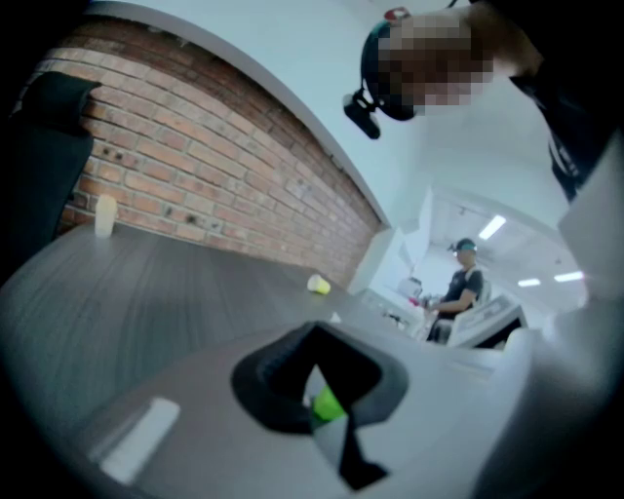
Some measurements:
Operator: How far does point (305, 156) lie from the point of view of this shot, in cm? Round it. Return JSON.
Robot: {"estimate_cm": 65}
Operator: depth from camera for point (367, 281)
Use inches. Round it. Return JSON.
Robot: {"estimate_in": 57}
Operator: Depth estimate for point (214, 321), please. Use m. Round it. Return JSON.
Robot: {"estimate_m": 0.24}
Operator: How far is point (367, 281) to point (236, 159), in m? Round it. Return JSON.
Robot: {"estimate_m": 1.46}
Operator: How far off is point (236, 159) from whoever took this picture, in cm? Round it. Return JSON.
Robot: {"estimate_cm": 47}
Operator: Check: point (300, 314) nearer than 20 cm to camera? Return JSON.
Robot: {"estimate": false}
